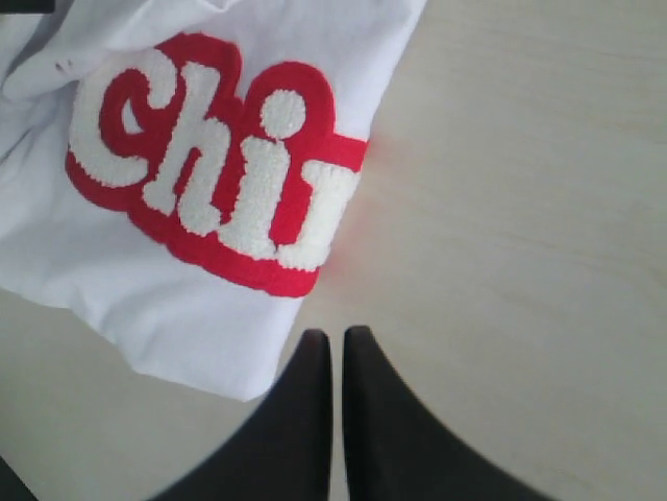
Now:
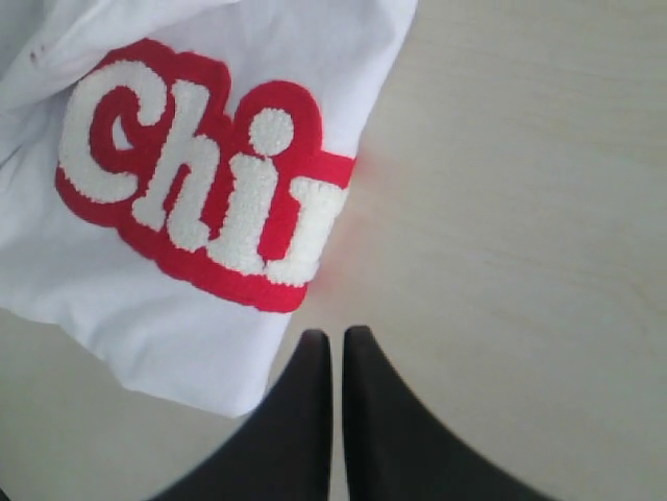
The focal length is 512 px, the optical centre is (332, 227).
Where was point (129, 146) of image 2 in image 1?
[139, 130]
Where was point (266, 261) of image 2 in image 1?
[277, 245]
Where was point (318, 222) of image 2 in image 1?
[330, 206]
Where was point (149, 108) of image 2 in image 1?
[159, 90]
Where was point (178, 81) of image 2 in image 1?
[189, 64]
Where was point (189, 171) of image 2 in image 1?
[200, 155]
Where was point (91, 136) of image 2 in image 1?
[101, 120]
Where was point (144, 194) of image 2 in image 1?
[154, 178]
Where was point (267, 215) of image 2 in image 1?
[278, 199]
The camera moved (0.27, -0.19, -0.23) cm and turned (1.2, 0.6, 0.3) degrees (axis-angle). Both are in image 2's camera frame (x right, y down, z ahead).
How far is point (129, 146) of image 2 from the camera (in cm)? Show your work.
In image 1: (139, 130)
Lens distortion: small
Corrected for the turn = (139, 130) rotated by (-1.2, -0.6, -0.3) degrees = (133, 142)
Shift in x = 133 - 129 = 4 px, too small to triangulate
Estimated depth ≈ 25.8 cm
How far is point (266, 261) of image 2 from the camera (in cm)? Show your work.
In image 1: (277, 245)
Lens distortion: small
Corrected for the turn = (277, 245) rotated by (-1.2, -0.6, -0.3) degrees = (272, 256)
Shift in x = 272 - 266 = 6 px, too small to triangulate
Estimated depth ≈ 21.3 cm
